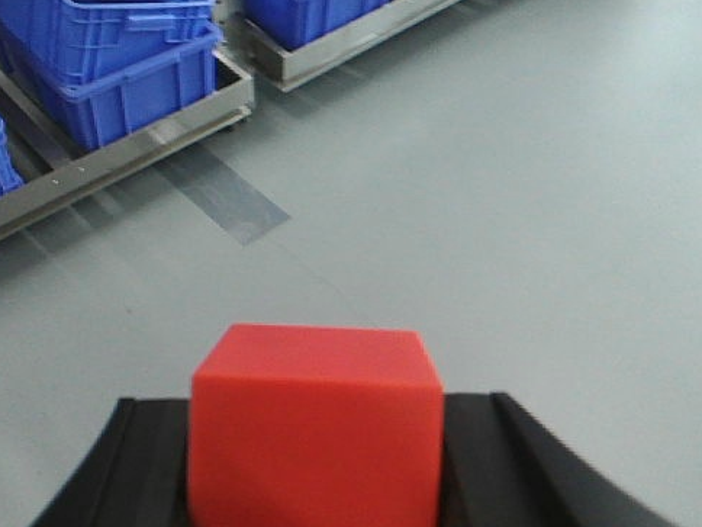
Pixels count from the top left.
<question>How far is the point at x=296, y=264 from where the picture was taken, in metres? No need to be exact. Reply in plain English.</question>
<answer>Around 1.5 m.</answer>
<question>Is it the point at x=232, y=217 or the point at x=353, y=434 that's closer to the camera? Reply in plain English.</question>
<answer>The point at x=353, y=434 is closer.</answer>
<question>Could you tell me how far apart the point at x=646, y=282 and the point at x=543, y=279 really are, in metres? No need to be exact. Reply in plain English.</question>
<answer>Roughly 0.2 m.</answer>
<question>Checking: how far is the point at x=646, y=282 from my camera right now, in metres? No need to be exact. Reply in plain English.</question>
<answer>The point at x=646, y=282 sits about 1.4 m away.</answer>
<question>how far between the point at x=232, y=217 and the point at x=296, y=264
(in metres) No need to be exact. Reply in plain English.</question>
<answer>roughly 0.2 m</answer>
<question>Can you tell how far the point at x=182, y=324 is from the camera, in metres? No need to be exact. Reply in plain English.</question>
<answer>I'd estimate 1.4 m.</answer>
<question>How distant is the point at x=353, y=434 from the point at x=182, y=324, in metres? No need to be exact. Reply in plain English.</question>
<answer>roughly 1.3 m</answer>
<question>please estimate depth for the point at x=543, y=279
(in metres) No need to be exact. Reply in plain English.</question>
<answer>About 1.4 m.</answer>
